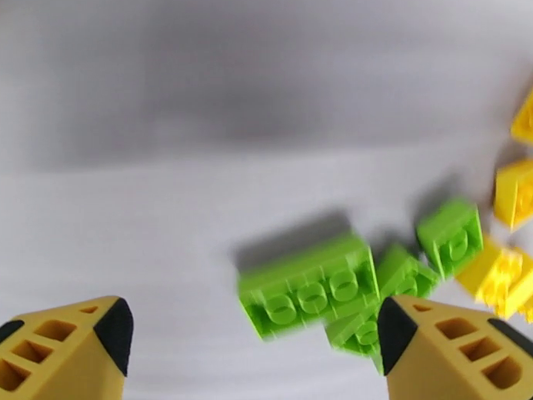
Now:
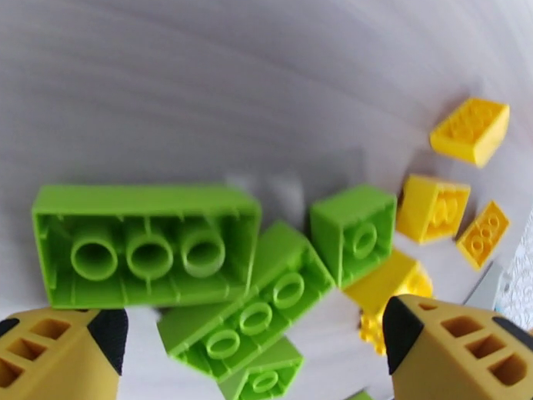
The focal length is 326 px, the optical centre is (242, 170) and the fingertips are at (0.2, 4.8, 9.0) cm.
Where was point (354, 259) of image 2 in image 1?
[451, 260]
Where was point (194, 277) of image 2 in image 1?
[343, 301]
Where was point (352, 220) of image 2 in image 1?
[442, 235]
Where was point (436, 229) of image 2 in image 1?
[525, 211]
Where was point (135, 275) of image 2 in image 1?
[309, 313]
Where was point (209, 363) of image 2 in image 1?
[362, 348]
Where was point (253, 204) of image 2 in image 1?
[366, 249]
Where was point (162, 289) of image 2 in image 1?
[326, 313]
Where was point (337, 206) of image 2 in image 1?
[431, 227]
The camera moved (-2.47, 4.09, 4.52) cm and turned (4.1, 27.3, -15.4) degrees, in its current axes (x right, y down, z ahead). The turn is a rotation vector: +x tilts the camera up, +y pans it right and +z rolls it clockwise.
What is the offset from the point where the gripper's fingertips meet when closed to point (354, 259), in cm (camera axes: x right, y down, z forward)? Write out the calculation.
Same point in image 1: (451, 260)
Lens distortion: too large to triangulate
Depth by eye: about 12.9 cm
Right of the camera: about 4.8 cm
Down from the camera: about 3.8 cm
From the fingertips = (right, down, depth) - fingertips = (4.8, 3.8, 12.9) - (0.2, 4.8, 9.0) = (4.6, -1.0, 3.9) cm
Between the fingers? no
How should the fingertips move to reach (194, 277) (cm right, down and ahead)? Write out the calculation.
Same point in image 1: (343, 301)
Lens distortion: too large to triangulate
Depth by eye: about 9.5 cm
Right of the camera: about -1.5 cm
Down from the camera: about 3.3 cm
From the fingertips = (right, down, depth) - fingertips = (-1.5, 3.3, 9.5) - (0.2, 4.8, 9.0) = (-1.7, -1.5, 0.5) cm
Between the fingers? maybe
